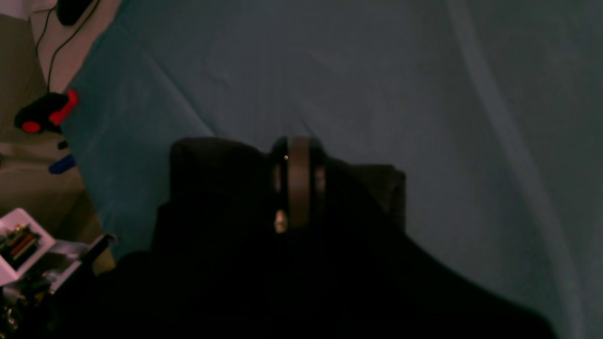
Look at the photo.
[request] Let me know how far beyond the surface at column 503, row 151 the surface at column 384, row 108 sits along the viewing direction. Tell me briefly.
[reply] Around 4.0 centimetres, I think.
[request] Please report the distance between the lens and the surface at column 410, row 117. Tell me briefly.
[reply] About 17.9 centimetres.
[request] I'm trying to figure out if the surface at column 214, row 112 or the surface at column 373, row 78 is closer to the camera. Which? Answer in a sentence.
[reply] It looks like the surface at column 373, row 78 is nearer.
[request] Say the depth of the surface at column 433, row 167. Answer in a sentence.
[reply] I'd estimate 16.7 centimetres.
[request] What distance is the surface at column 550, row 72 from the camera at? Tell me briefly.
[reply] Maybe 14.5 centimetres.
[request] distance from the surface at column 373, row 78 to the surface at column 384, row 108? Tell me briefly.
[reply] 2.6 centimetres or so.
